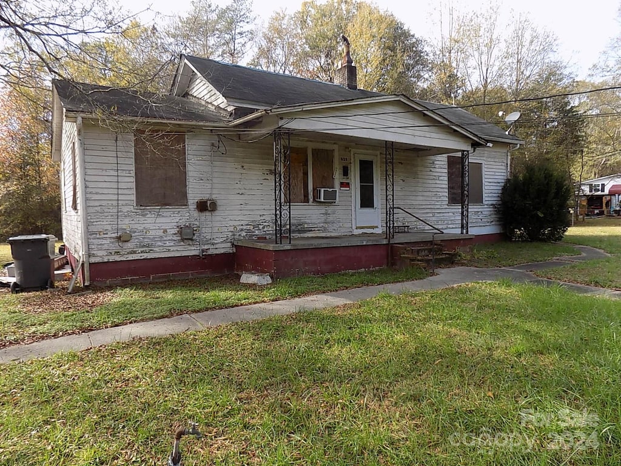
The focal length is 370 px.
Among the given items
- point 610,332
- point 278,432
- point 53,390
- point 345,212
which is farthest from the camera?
point 345,212

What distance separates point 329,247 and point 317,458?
554cm

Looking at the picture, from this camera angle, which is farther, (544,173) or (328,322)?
(544,173)

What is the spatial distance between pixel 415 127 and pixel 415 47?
20.0 meters

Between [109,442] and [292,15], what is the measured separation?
28.6 m

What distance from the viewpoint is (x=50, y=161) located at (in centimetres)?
1967

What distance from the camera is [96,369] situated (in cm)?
310

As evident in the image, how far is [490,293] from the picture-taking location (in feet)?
18.5

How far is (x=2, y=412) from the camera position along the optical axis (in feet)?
8.09

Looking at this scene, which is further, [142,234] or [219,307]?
[142,234]

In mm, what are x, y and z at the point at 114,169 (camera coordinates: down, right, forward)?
(-1147, -3539, 6766)

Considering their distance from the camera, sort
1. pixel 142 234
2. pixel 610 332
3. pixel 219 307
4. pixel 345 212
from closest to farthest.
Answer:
pixel 610 332 < pixel 219 307 < pixel 142 234 < pixel 345 212

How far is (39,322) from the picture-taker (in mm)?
4539

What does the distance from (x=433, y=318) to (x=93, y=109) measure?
19.5ft

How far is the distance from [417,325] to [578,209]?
86.7 feet

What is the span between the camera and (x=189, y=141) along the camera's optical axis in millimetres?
7445

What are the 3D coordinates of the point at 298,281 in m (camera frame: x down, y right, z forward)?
(0.86, -0.22, 6.70)

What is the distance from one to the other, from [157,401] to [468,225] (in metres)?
10.2

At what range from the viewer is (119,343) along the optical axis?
377cm

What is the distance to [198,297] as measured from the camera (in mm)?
5781

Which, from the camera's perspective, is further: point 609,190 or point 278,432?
point 609,190

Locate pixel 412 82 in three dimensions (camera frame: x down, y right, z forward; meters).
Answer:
(-10.00, 6.77, 24.92)

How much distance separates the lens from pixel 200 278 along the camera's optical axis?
7559mm
